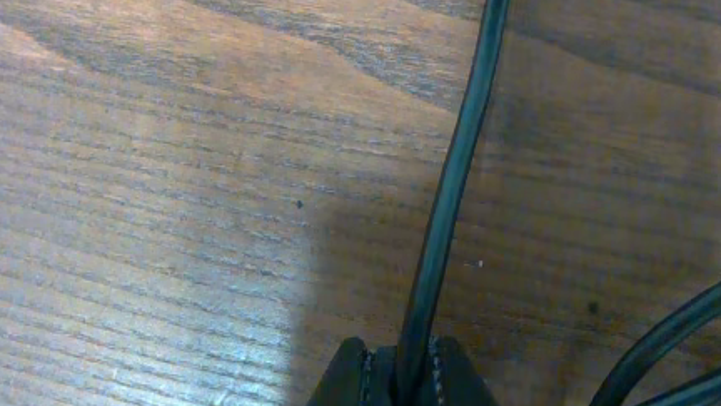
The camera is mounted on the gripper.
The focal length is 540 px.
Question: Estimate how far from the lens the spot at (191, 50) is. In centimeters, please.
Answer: 11.6 cm, roughly.

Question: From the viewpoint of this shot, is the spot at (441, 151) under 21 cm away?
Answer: Yes

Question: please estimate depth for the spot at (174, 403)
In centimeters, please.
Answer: Roughly 11.3 cm.

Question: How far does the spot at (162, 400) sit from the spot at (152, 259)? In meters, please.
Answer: Close to 0.028 m.

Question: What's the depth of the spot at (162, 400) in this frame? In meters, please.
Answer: That's 0.113 m.

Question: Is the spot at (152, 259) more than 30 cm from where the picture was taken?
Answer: No

